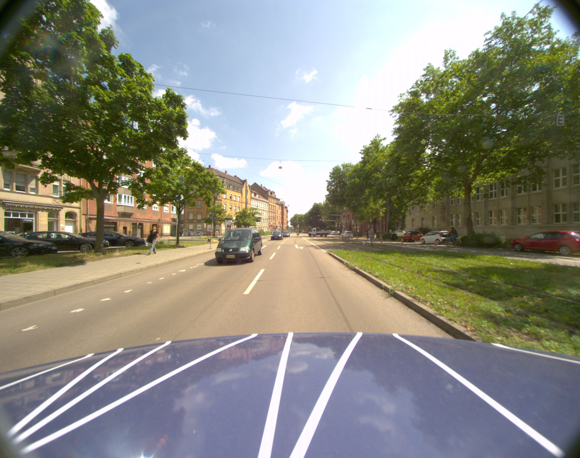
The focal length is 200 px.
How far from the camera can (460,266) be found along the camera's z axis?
786 centimetres

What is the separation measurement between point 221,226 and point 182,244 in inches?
1691

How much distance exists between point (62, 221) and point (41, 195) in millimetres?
3239

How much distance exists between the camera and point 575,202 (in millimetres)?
18977

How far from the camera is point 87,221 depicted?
25696 mm

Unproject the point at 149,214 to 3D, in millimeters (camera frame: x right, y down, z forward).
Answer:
(-25328, -3017, 36309)

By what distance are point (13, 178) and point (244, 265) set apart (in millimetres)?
26675

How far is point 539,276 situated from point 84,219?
38.7 meters

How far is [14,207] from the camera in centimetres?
1926

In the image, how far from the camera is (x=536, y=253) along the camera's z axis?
13.9m

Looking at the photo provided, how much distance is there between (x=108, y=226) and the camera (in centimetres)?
3290

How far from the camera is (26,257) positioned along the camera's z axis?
10179mm

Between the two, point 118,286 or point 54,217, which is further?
point 54,217

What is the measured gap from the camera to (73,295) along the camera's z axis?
5.72 m

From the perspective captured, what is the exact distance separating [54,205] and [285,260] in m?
28.2

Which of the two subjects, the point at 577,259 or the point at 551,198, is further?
the point at 551,198

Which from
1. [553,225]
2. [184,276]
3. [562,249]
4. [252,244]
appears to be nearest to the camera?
[184,276]

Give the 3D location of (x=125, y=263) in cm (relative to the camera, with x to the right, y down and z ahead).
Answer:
(-782, 153, 963)

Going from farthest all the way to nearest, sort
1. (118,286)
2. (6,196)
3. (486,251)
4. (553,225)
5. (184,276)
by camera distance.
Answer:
(553,225)
(6,196)
(486,251)
(184,276)
(118,286)

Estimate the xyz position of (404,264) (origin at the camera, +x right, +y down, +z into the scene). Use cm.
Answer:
(481, 143, 866)

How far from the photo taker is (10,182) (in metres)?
19.1

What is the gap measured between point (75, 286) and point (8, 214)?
84.5ft

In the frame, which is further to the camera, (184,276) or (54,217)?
(54,217)
